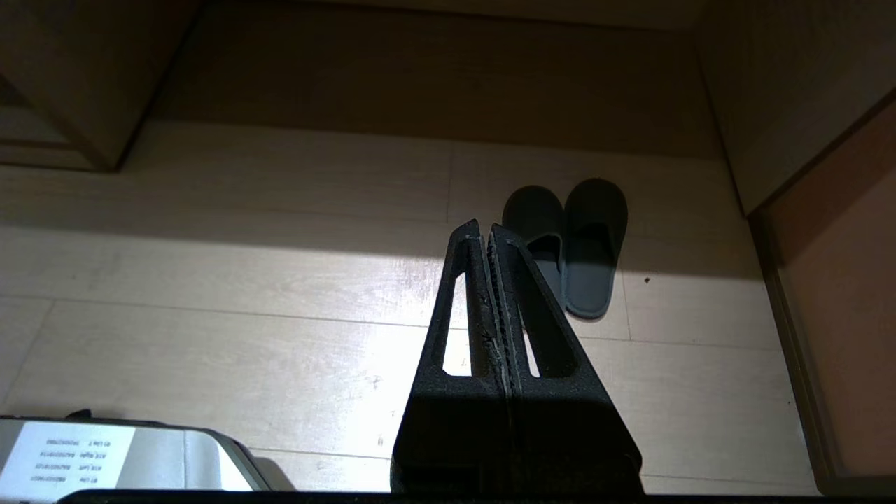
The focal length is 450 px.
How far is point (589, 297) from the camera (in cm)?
73.7
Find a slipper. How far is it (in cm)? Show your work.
Pixel: (596, 201)
Opposite edges: (564, 247), (620, 249)
Size in pixels = √((620 - 564)² + (249 - 247)²) = 56 px
Real size ≈ 9.4 cm
Distance = focal length × real size / size in pixels = 450 × 9.4 / 56 = 75.5 cm
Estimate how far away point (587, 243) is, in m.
0.769
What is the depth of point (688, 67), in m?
1.015
